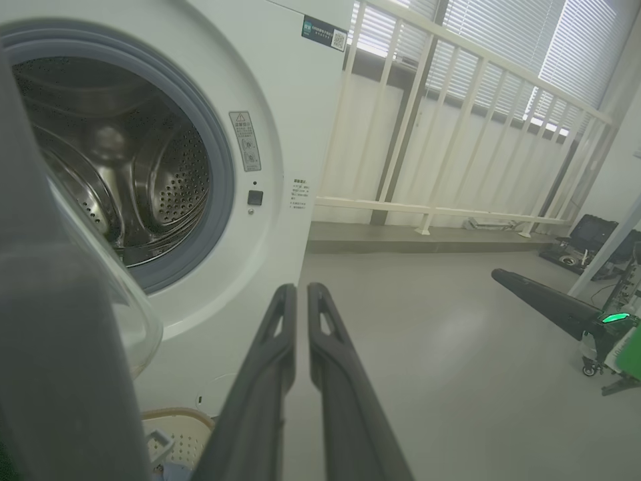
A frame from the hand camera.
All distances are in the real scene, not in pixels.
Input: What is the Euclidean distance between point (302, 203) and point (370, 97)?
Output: 109 cm
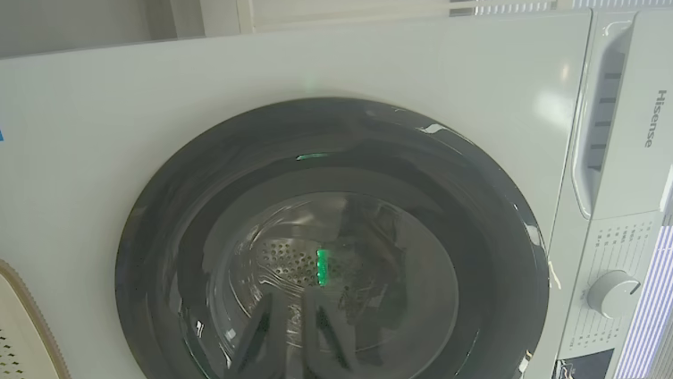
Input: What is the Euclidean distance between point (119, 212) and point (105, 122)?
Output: 9 cm
